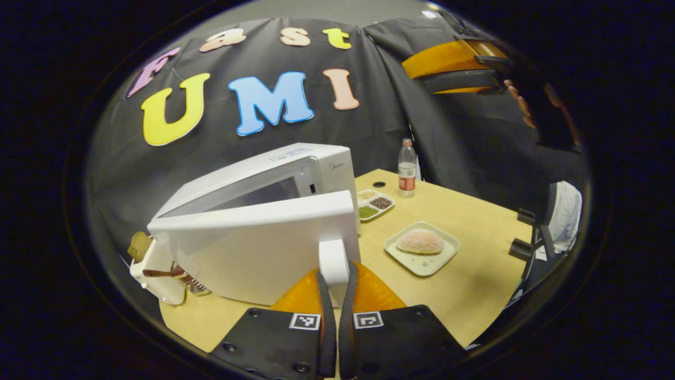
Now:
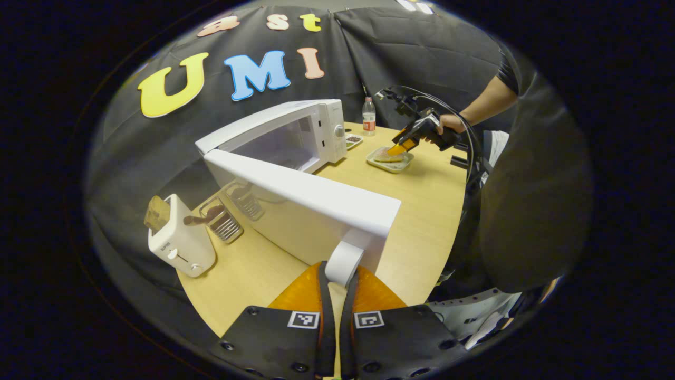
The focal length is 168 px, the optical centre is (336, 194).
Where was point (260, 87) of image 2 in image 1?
[274, 120]
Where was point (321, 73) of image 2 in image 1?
[356, 102]
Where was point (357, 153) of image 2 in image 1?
[378, 228]
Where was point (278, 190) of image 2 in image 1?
moved
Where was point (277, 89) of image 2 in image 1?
[295, 123]
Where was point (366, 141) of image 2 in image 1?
[398, 208]
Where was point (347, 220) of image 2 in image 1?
moved
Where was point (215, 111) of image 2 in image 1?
[220, 146]
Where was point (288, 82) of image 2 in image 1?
[310, 114]
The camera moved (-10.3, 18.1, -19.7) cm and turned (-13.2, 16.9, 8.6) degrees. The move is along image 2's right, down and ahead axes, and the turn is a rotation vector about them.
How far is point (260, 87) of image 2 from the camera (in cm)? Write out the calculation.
In image 1: (274, 120)
Lens distortion: too large to triangulate
Depth ~ 61.2 cm
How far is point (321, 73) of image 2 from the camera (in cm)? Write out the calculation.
In image 1: (356, 102)
Lens distortion: too large to triangulate
Depth ~ 83.0 cm
